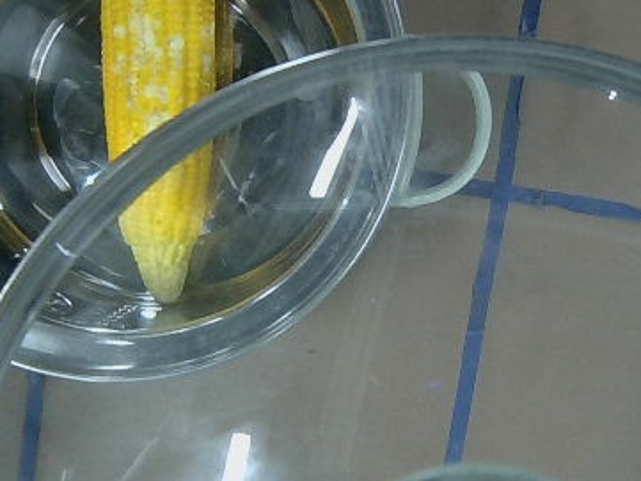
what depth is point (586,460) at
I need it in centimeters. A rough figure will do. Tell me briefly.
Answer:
Point (586,460) has a depth from the camera of 47 centimeters.
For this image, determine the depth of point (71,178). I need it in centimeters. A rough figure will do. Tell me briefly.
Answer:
Seen from the camera, point (71,178) lies at a depth of 44 centimeters.
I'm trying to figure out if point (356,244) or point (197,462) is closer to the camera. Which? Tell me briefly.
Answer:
Comparing how far point (356,244) and point (197,462) are from the camera, the nearer is point (356,244).
